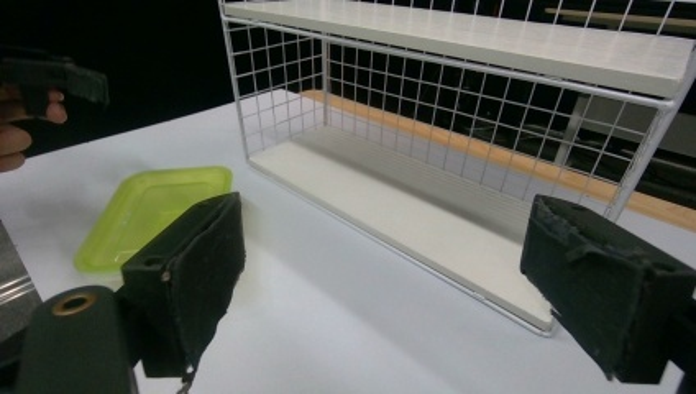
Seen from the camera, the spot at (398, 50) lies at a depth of 28.9 centimetres.
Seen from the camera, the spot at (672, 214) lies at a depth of 41.5 centimetres.
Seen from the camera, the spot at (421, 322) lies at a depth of 28.8 centimetres.
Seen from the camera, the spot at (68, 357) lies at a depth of 5.2 centimetres.
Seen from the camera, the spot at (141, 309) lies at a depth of 6.7 centimetres.
